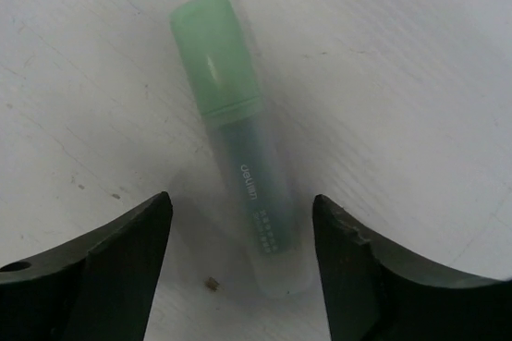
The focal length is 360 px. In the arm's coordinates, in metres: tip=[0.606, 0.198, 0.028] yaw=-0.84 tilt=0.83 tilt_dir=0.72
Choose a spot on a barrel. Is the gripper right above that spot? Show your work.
Barrel: pixel (261, 203)
Going straight down, the gripper lands at: (240, 202)
Offset right in the image ~ 0.008 m
Offset up in the image ~ 0.001 m
Image right, in the arm's axes = (cos(yaw), sin(yaw)) = (cos(-0.84), sin(-0.84)) = (0.667, -0.745)
Image up, in the arm's axes = (-sin(yaw), cos(yaw)) = (0.745, 0.667)
Move = offset right * image right + offset up * image up = 0.008 * (0.667, -0.745) + 0.001 * (0.745, 0.667) = (0.006, -0.005) m
Goal = tip + move = (0.606, 0.198) + (0.006, -0.005) = (0.612, 0.193) m
Distance to move = sqrt(0.006**2 + (-0.005)**2) = 0.008 m
Lined up (within 0.02 m)? 0.008 < 0.02, so yes
